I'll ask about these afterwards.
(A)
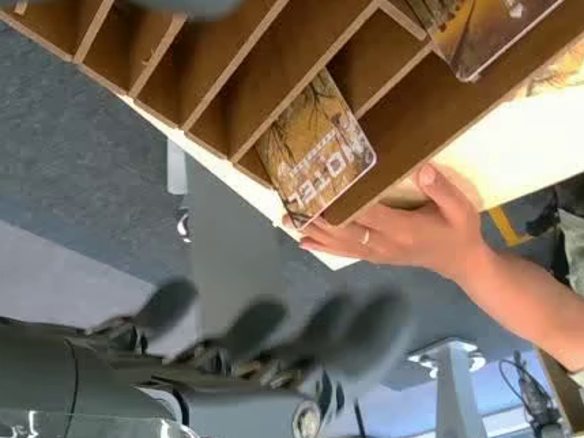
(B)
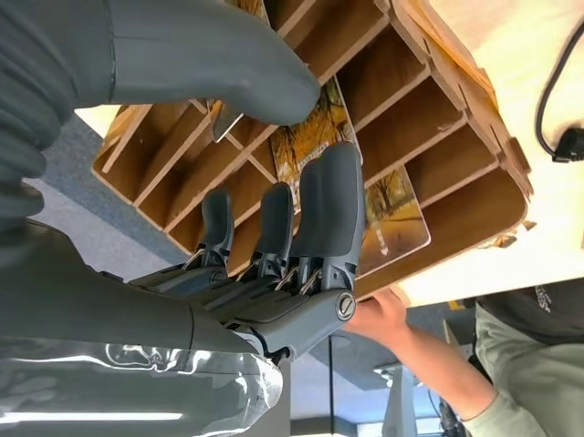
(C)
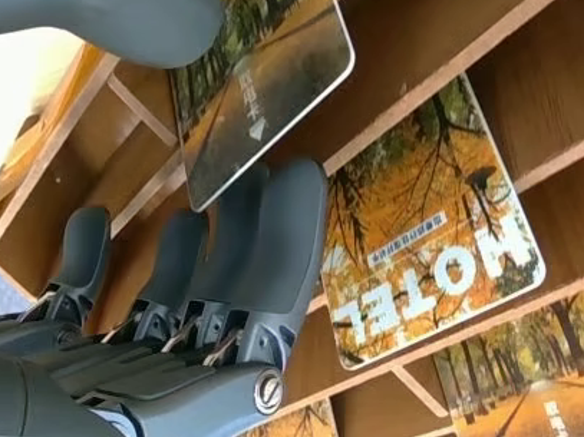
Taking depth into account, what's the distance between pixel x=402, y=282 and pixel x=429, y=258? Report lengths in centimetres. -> 0.9cm
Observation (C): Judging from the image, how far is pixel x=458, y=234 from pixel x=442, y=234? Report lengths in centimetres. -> 0.4cm
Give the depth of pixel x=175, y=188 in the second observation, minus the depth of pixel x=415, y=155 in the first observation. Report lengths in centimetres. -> 4.8cm
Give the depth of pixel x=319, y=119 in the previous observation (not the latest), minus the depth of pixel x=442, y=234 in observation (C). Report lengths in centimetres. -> 6.9cm
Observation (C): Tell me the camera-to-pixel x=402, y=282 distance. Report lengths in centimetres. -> 14.5cm
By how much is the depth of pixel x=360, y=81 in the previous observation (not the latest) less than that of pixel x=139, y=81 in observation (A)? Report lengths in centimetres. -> 3.3cm
